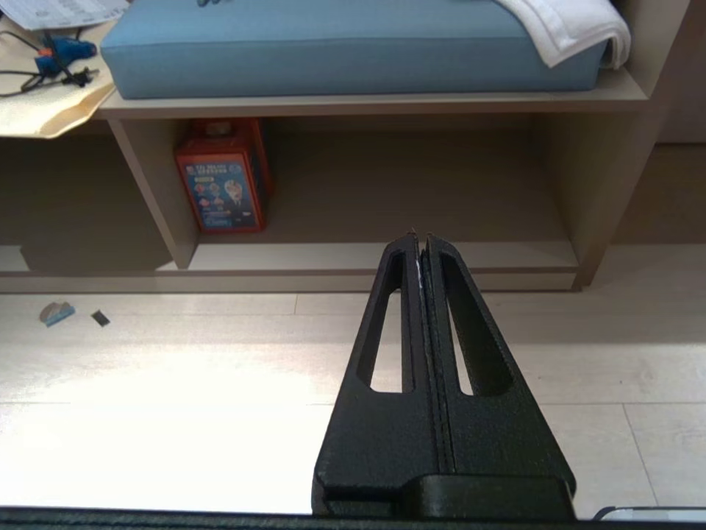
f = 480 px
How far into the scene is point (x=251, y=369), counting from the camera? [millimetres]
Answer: I'd estimate 894 millimetres.
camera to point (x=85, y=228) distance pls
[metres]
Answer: Approximately 1.077 metres.
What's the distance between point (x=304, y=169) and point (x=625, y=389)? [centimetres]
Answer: ~82.5 centimetres
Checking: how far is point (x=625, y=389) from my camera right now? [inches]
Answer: The camera is 32.0 inches from point (x=625, y=389).
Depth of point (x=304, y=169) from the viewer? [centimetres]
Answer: Roughly 116.4 centimetres.
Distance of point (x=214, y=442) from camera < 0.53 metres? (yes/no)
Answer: No.
